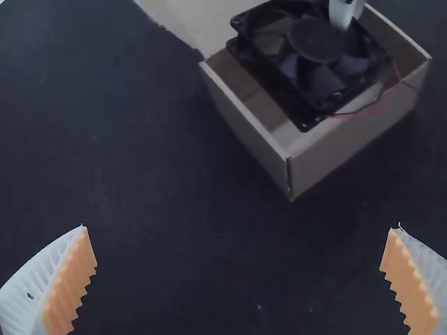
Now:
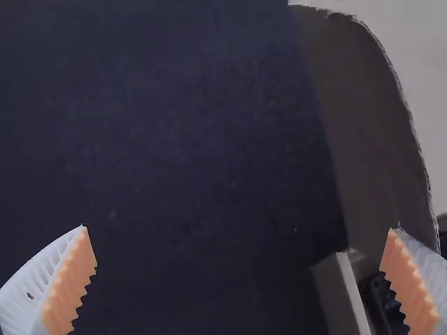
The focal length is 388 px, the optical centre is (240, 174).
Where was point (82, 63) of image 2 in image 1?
[54, 73]
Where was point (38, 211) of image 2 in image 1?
[46, 160]
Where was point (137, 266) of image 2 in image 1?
[113, 158]
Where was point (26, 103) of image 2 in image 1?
[24, 110]
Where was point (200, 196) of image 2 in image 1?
[141, 104]
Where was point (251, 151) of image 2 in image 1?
[165, 70]
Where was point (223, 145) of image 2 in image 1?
[148, 74]
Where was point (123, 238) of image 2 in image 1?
[101, 146]
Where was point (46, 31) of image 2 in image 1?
[24, 68]
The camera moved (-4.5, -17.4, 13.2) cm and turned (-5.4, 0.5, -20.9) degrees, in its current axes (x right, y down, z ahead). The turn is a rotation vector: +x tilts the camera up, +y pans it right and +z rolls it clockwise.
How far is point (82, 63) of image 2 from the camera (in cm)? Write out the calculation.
Same point in image 1: (54, 73)
Lens distortion: too large to triangulate
Depth ~ 33.3 cm
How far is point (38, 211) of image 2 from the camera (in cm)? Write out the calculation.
Same point in image 1: (46, 160)
Lens distortion: too large to triangulate
Depth ~ 28.3 cm
